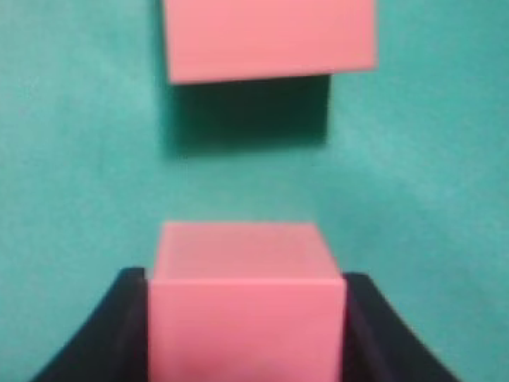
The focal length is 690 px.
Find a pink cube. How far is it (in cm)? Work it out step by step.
Pixel: (244, 348)
Edge pixels: (150, 343), (343, 343)
Span in the image = 343 - 150 = 193 px
True span ≈ 3.0 cm
Depth = focal length · true span / span in the image = 690 · 3.0 / 193 = 10.7 cm
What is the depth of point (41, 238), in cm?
13.1
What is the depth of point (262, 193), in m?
0.13
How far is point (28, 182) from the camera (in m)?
0.13
